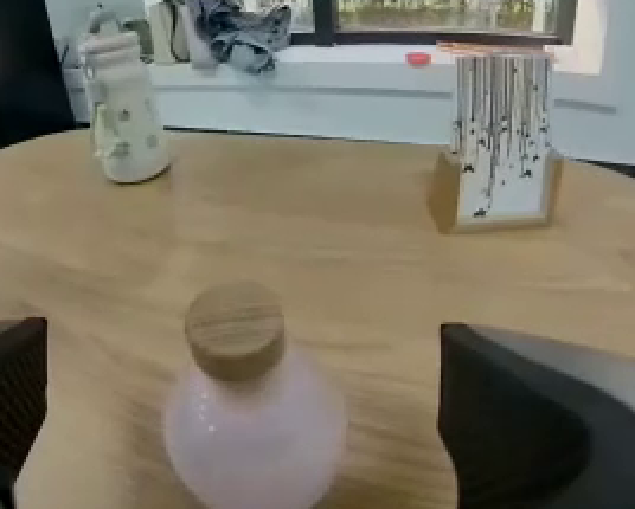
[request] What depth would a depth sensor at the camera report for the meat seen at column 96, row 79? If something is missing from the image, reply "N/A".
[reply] N/A
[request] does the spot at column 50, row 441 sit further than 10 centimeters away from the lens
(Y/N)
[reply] Y
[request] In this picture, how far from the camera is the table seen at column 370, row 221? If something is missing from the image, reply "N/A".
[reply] approx. 30.2 centimeters
